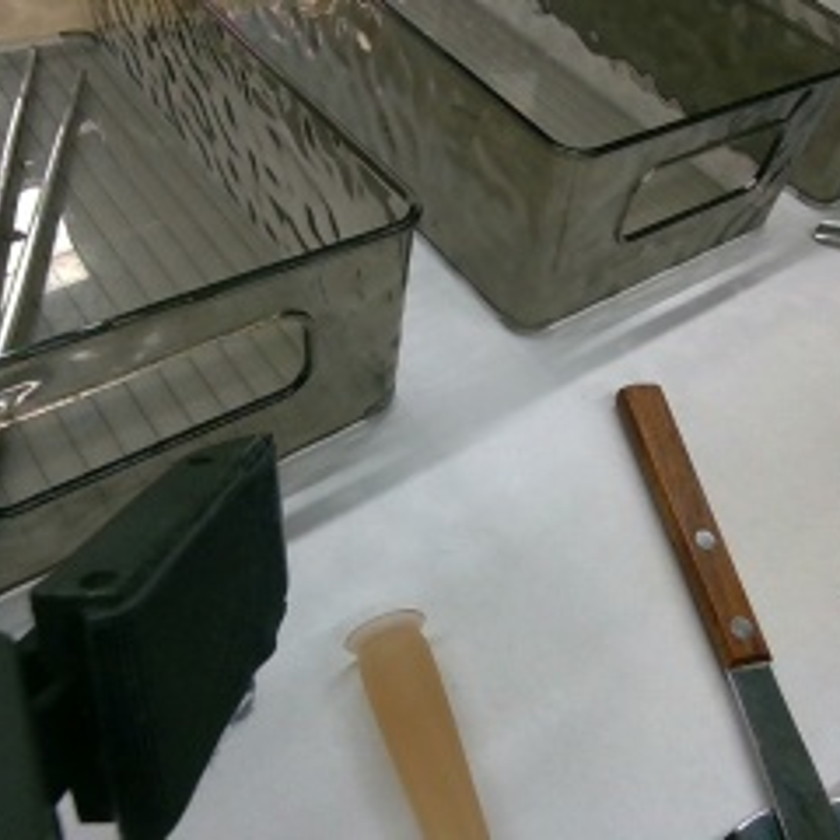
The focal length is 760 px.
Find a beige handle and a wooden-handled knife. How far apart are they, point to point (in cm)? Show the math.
Beige handle: pixel (390, 645), depth ≈ 18.6 cm
Wooden-handled knife: pixel (796, 792), depth ≈ 18.7 cm
Offset across the image ≈ 10.7 cm
Depth offset = 18.7 - 18.6 = 0.1 cm
Straight-line distance = sqrt(offset across the image^2 + depth offset^2) = sqrt(10.7^2 + 0.1^2) = 10.7 cm
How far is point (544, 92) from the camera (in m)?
0.38
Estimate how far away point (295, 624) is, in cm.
19.8
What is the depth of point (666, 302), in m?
0.30
